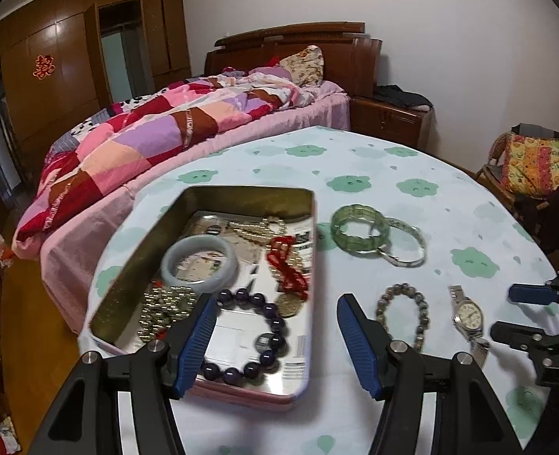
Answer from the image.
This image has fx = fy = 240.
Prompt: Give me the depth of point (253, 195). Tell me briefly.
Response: The depth of point (253, 195) is 26.1 centimetres.

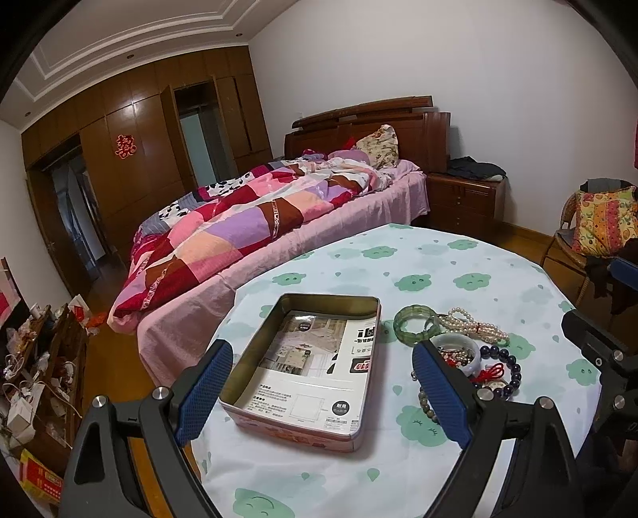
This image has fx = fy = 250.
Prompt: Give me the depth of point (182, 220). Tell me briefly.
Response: The depth of point (182, 220) is 108.0 centimetres.

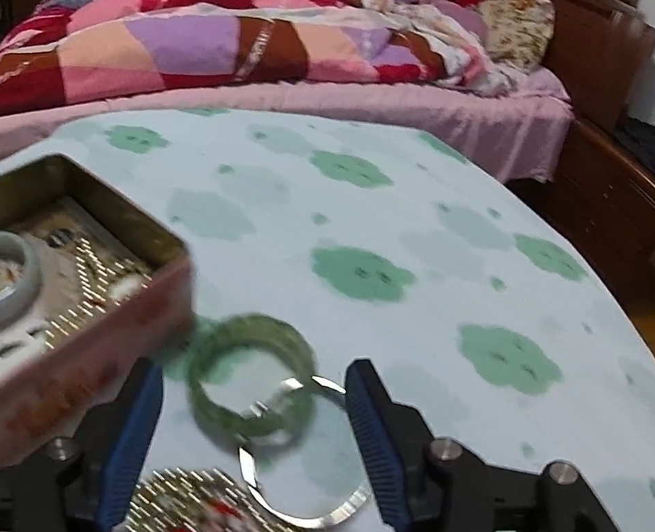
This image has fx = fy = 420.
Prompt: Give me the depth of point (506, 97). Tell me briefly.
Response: The depth of point (506, 97) is 122.0 centimetres.

